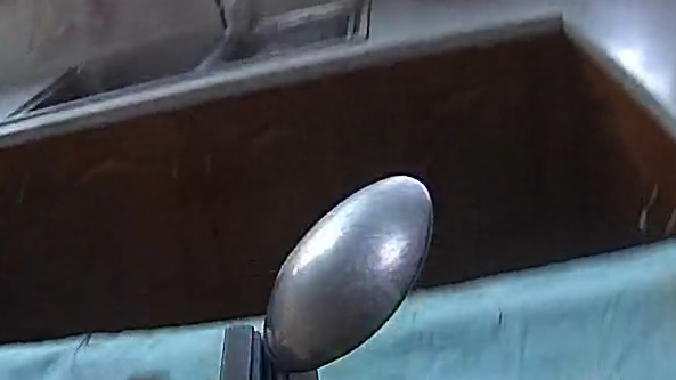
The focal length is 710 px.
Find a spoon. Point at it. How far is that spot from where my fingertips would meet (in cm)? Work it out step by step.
Where the fingertips would meet: pixel (264, 358), depth ≈ 12.9 cm
Spoon: pixel (341, 284), depth ≈ 10.7 cm
Forward = object depth - fingertip depth = 10.7 - 12.9 = -2.2 cm
Right of the fingertips ≈ 1.2 cm
Down from the fingertips ≈ -1.8 cm
Total distance = sqrt(forward^2 + right^2 + down^2) = sqrt((-2.2)^2 + 1.2^2 + (-1.8)^2) = 3.1 cm
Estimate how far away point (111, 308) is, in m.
1.49
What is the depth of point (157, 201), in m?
1.37
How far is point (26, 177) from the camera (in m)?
1.40
